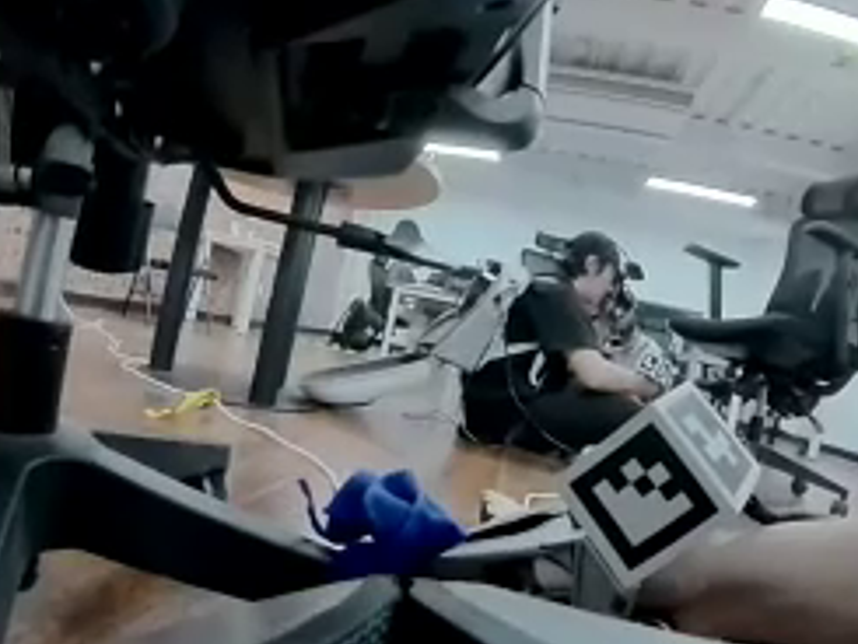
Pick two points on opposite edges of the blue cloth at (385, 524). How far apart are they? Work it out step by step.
Actual size: about 7.0 cm
Opposite edges: (336, 557), (424, 498)
Size in pixels = sqrt((424 - 336)^2 + (557 - 498)^2) = 106 px
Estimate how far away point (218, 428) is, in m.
1.047
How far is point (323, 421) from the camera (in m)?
1.381
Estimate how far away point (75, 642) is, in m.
0.320
